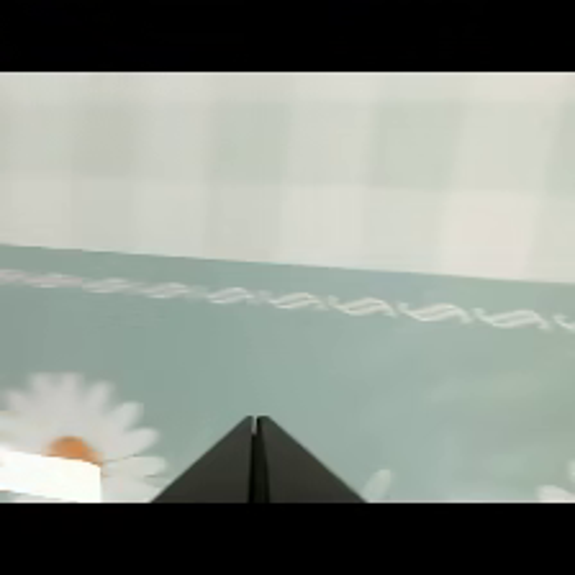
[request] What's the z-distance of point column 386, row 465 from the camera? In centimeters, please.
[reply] 32.3 centimeters
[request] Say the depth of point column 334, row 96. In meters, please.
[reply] 0.285 meters
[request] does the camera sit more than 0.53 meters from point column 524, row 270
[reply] No
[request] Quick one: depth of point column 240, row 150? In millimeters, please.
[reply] 305 millimeters
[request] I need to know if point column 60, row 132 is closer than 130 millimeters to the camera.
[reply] No
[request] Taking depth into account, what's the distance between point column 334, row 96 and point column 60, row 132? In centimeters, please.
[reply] 15.1 centimeters
